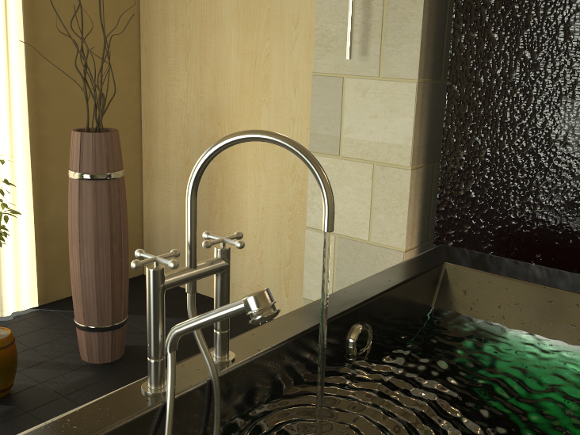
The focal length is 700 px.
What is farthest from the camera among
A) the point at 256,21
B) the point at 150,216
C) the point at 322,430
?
the point at 150,216

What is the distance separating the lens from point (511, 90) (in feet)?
7.41

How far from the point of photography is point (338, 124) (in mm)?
2677

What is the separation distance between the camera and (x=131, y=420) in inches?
45.3

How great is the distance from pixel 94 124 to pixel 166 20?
0.65m

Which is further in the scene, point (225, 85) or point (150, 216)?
point (150, 216)

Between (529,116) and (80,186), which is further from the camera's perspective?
(80,186)

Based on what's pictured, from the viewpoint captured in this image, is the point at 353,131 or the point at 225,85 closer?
the point at 353,131

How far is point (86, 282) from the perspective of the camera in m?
2.87

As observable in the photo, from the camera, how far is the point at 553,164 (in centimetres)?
221

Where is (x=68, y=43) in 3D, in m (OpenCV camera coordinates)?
(-1.08, -0.85, 3.44)

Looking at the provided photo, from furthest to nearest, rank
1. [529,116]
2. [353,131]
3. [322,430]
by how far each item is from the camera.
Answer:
1. [353,131]
2. [529,116]
3. [322,430]

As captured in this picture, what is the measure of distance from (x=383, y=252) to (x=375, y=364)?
1060 mm

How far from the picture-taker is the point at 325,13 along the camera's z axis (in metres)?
2.63

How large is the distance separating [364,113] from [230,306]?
1.60 metres

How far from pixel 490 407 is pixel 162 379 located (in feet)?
2.22

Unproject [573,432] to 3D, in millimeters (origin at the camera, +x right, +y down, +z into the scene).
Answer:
(553, 419, 1366)

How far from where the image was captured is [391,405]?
144 centimetres

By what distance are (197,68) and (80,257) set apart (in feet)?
3.97

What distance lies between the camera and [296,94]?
3183mm

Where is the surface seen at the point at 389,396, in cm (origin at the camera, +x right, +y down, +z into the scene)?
(21, 38, 149)

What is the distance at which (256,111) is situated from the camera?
3351mm

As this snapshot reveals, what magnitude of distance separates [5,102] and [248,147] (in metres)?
1.13
